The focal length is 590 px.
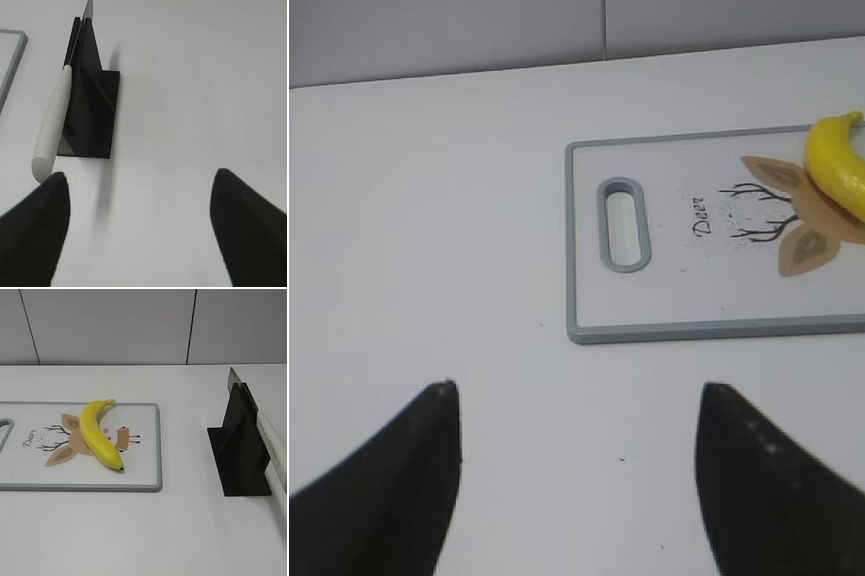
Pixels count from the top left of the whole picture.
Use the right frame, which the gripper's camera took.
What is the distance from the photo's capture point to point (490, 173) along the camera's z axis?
0.55 metres

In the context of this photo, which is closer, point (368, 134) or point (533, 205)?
point (533, 205)

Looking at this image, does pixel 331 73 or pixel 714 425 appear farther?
pixel 331 73

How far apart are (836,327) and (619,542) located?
20.8 centimetres

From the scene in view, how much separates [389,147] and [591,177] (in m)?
0.21

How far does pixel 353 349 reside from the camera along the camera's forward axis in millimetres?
429

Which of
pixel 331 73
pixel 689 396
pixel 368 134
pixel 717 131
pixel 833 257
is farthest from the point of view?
pixel 331 73

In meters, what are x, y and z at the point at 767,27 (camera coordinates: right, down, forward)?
(0.214, -0.293, 0.660)

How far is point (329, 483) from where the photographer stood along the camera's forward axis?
0.08 m

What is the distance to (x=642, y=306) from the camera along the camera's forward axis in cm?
43.1

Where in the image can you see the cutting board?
(661,329)

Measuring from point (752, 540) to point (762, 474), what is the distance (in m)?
0.01

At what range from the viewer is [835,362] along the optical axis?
39.8 centimetres

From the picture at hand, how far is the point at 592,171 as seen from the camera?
534 millimetres

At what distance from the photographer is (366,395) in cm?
40.4

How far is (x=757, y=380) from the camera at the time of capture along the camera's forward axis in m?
0.39

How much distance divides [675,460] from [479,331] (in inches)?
6.53

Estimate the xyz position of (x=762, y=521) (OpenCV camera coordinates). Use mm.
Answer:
(27, 33, 87)
